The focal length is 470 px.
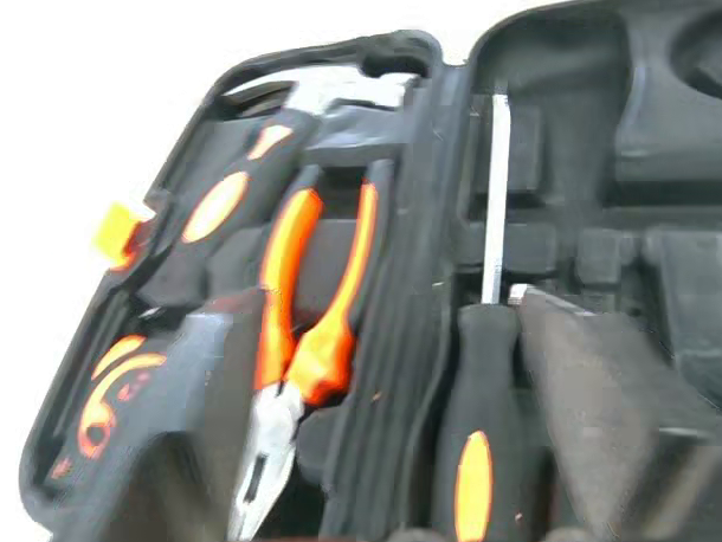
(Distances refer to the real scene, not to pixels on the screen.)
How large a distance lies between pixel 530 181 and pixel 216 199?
13.6cm

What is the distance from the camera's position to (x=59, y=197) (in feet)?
0.988

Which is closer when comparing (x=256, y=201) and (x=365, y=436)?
(x=365, y=436)

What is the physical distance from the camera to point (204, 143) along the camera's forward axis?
0.249 meters

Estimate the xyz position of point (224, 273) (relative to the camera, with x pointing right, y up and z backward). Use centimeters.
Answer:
(-5.7, -0.1, -19.5)

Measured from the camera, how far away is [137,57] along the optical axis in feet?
1.167

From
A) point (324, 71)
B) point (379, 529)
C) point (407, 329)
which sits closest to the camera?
point (379, 529)

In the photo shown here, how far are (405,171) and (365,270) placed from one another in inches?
1.76

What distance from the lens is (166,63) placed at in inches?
13.23

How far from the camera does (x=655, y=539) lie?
3.45 inches

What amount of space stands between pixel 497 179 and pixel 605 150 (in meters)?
0.038

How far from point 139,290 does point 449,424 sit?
5.90 inches

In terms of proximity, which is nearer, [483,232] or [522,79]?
[483,232]

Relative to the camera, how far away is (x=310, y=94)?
0.772ft

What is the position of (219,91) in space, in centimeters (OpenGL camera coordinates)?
(-7.8, 9.9, -25.9)

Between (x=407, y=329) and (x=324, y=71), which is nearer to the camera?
(x=407, y=329)

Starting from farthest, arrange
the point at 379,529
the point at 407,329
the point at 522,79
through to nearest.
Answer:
1. the point at 522,79
2. the point at 407,329
3. the point at 379,529

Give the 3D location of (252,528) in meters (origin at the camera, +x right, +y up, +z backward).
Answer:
(-0.033, -0.079, -0.142)

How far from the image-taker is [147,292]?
0.207m

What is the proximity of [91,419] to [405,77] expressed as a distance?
7.80 inches

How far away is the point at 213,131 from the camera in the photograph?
9.92 inches

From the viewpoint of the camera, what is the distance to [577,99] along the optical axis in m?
0.183

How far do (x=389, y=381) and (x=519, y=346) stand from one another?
0.137ft
